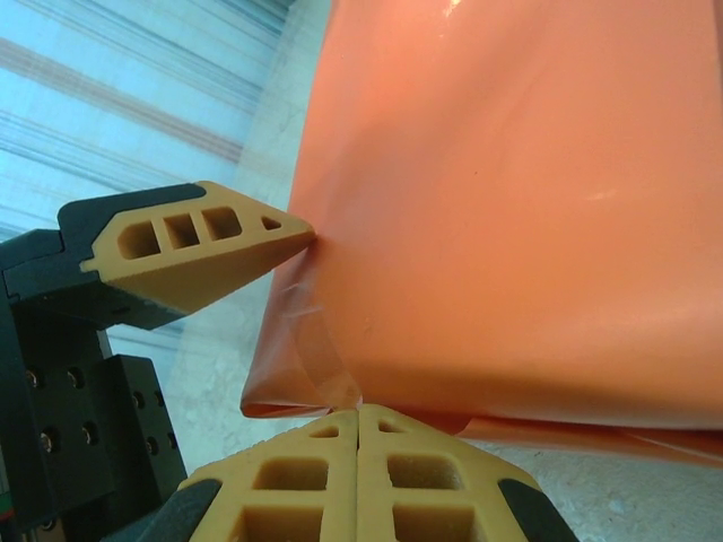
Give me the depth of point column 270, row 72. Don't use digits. Sixty-eight centimetres
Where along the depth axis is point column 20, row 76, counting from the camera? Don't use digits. Fifty-eight centimetres
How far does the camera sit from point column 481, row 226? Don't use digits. Nine centimetres
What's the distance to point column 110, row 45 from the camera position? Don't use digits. Sixty-two centimetres
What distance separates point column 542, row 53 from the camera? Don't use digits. Nine centimetres
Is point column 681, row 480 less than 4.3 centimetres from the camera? No
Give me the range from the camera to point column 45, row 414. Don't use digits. Eleven centimetres
